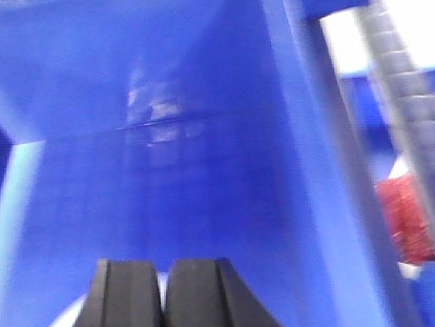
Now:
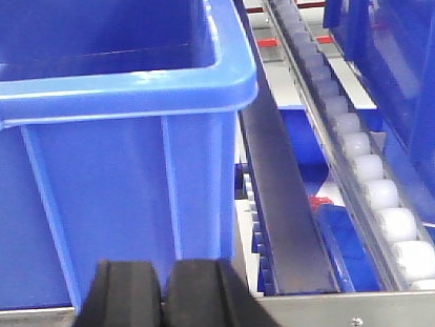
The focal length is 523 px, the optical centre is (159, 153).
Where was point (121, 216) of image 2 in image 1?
out of view
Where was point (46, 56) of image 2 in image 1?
[90, 131]
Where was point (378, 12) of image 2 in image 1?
out of view
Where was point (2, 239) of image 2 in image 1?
out of view
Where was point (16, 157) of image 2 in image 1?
out of view
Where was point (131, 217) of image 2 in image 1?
out of view
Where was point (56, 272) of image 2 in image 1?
out of view
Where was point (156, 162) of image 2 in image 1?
out of view
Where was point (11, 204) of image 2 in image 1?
out of view
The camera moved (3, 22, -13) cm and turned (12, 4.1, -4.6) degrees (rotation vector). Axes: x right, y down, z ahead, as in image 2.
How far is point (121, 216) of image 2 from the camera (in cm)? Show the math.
In image 1: out of view, so can't triangulate
Depth ≈ 28.5 cm
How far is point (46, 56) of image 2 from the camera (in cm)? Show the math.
In image 1: (90, 131)
Lens distortion: small
With the camera's turn undone = (90, 131) rotated by (-12, -4.1, 4.6) degrees = (48, 235)
Parallax in y = 235 - 56 = 179 px
Pixels from centre = 235 - 153 = 82 px
Depth = (focal length · move down - pixels from centre · move ahead) / parallax = (523 · 22 - 82 · (-13)) / 179 = (11506 - (-1066)) / 179 = 12572 / 179 = 70.2 cm
